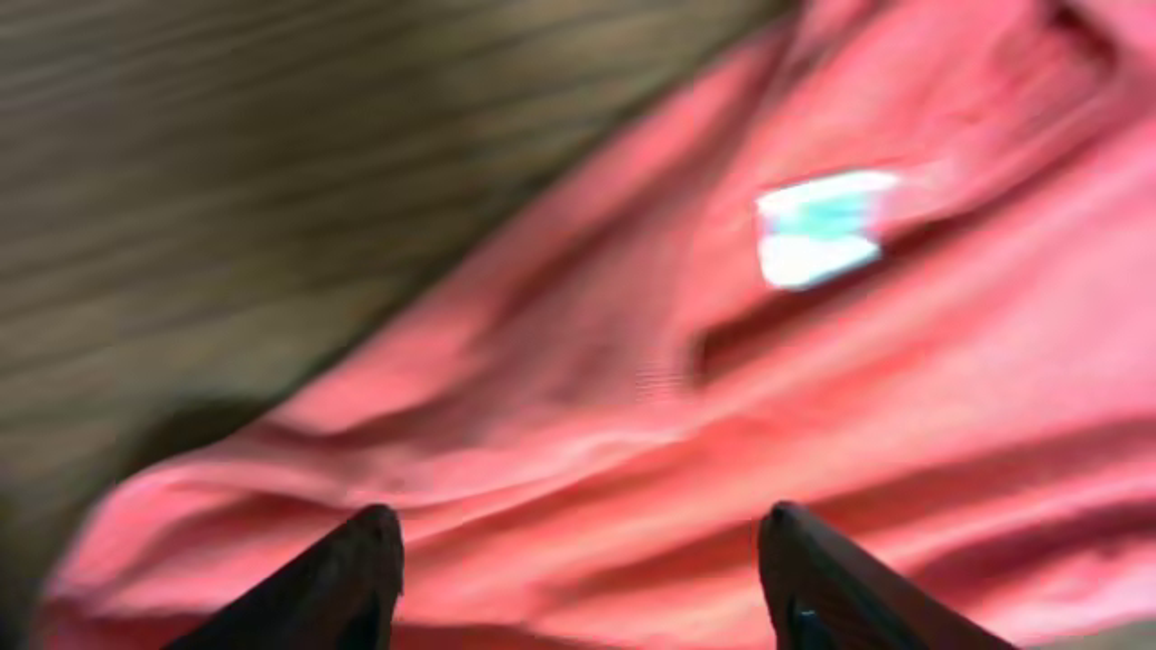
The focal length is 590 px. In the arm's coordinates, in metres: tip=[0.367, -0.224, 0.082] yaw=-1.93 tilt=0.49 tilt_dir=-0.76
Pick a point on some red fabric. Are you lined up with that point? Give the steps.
Red fabric: at (607, 396)
Going straight down, the gripper lands at: (521, 435)
Error right in the picture ≈ 0.026 m
Error up in the picture ≈ 0.012 m
Picture right, in the arm's axes = (cos(yaw), sin(yaw)) = (cos(-1.93), sin(-1.93)) = (-0.352, -0.936)
Picture up, in the arm's axes = (-sin(yaw), cos(yaw)) = (0.936, -0.352)
Move = error right × picture right + error up × picture up = 0.026 × (-0.352, -0.936) + 0.012 × (0.936, -0.352) = (0.002, -0.029) m
Goal = tip + move = (0.367, -0.224) + (0.002, -0.029) = (0.369, -0.253) m
Length of the move = √(0.002² + (-0.029)²) = 0.029 m
Lined up (within 0.02 m)? 0.029 ≥ 0.02, so no
